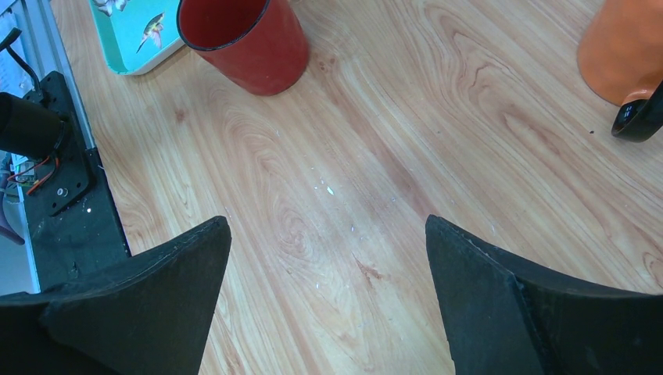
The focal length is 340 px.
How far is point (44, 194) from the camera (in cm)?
39.6
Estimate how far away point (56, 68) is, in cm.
46.1
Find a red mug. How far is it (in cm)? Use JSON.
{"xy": [266, 34], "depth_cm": 25.9}
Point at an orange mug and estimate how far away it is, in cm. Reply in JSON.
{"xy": [620, 50], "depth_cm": 19.8}
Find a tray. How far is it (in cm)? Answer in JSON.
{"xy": [134, 23], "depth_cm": 42.2}
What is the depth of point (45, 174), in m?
0.40
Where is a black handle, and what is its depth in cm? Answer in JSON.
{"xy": [639, 121], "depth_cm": 18.9}
